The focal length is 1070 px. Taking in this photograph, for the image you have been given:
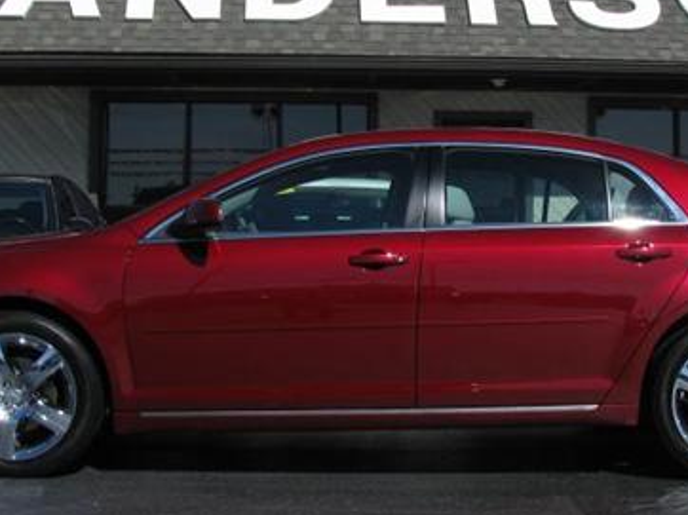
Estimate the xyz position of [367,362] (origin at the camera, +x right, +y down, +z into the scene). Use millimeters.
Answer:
(104, 451, 4629)

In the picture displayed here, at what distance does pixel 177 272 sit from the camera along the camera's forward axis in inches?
185

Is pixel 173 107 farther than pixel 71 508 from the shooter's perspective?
Yes

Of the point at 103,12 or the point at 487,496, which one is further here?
the point at 103,12

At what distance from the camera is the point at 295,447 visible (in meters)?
5.49

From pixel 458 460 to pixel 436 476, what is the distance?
0.99 feet

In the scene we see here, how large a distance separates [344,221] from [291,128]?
794cm

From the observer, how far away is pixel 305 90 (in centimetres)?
1230

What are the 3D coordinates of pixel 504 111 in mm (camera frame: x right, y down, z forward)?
(1912, -1743, 12557)

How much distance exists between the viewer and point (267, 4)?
11.8 metres

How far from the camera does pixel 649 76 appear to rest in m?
11.5

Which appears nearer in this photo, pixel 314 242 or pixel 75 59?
pixel 314 242

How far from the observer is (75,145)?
40.9 ft

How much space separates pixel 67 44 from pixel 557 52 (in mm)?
5250

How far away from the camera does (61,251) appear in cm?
482

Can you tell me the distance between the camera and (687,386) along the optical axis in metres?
4.65

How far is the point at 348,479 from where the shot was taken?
16.0 ft

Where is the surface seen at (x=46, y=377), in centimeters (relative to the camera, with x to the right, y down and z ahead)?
(-131, 53, 482)

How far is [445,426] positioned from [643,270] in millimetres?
1106

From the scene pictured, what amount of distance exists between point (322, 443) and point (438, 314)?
133cm

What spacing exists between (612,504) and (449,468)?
91 centimetres
